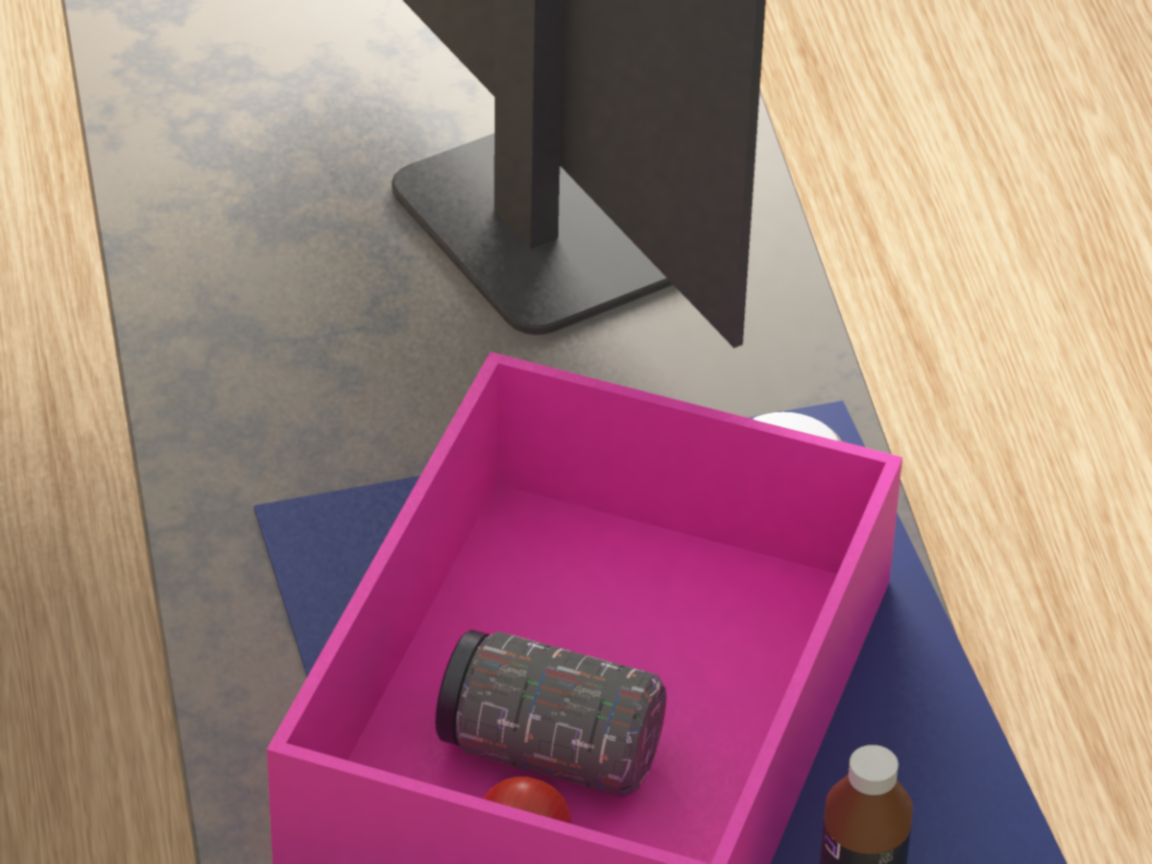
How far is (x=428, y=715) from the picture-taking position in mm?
2645

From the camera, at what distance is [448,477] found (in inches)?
105.56

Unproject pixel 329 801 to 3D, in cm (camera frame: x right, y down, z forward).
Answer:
(-15.5, 23.3, 247.4)

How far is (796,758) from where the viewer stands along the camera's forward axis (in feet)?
8.382

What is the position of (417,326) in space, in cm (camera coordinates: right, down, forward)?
(-11.9, -7.9, 294.2)

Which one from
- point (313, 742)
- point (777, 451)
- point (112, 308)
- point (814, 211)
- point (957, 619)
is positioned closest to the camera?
point (313, 742)

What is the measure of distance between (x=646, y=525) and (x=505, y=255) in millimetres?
305

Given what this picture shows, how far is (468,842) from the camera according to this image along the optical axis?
8.050 feet

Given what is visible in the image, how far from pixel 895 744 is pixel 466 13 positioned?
714 millimetres

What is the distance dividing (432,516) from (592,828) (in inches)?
9.76

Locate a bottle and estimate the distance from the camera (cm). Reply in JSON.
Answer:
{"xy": [868, 812], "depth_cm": 244.8}

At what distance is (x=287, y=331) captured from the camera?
2.935m

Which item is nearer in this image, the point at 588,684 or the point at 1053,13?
the point at 588,684

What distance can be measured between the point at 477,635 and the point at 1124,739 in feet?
4.447

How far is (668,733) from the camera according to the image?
8.652 feet

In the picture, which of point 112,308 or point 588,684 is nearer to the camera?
point 588,684

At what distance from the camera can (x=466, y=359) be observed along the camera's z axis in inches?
114.80

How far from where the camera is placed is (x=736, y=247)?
2.752m
